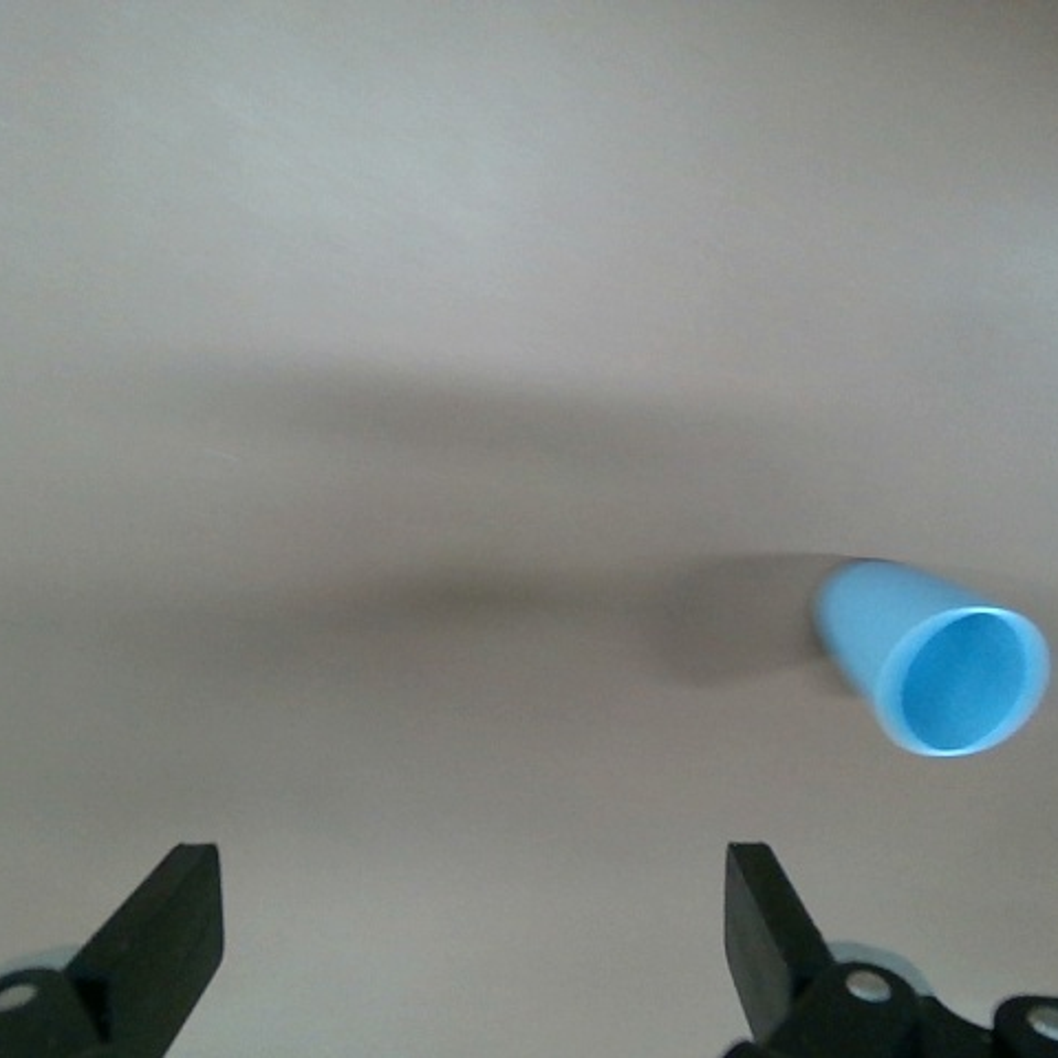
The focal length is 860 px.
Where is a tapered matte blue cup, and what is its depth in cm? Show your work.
Position in the image: (951, 671)
Edge pixels: (813, 610), (1030, 714)
Apparent size = √((1030 - 813)² + (714 - 610)²) = 241 px
Actual size ≈ 12.2 cm
Depth = focal length · actual size / apparent size = 860 · 12.2 / 241 = 43.5 cm
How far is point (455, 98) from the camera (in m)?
0.401
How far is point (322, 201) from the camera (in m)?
0.409
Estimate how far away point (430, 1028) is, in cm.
57.6
